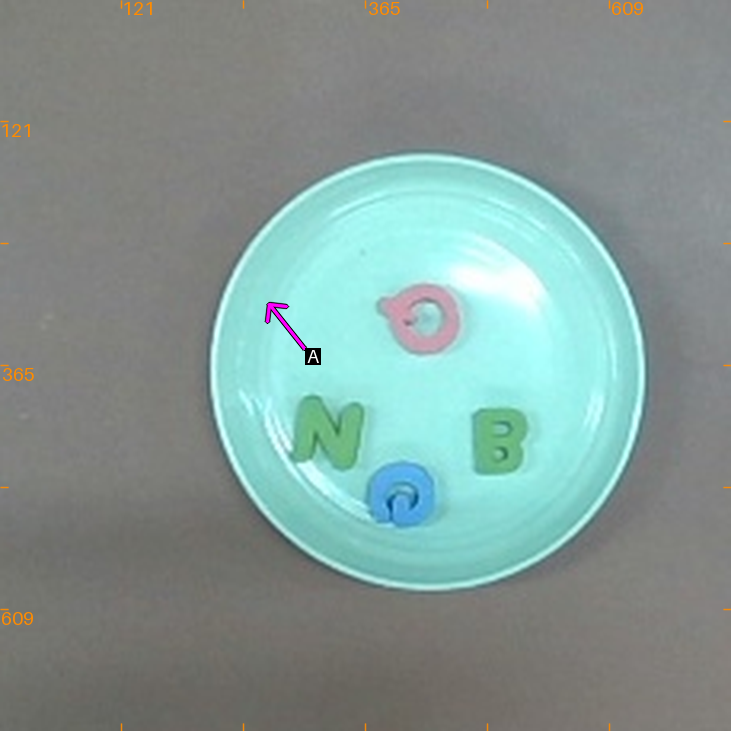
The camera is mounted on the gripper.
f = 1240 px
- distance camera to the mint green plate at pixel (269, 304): 23 inches
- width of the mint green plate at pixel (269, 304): 8 inches
